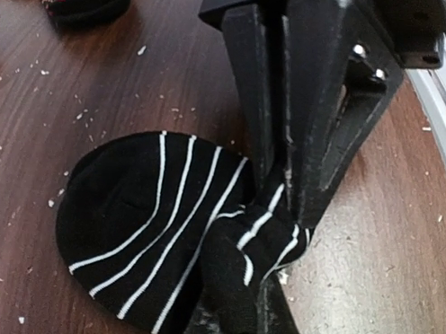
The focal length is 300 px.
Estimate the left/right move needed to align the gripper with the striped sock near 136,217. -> My estimate is 0.041 m left.
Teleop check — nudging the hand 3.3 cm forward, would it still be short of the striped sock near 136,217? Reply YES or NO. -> NO.
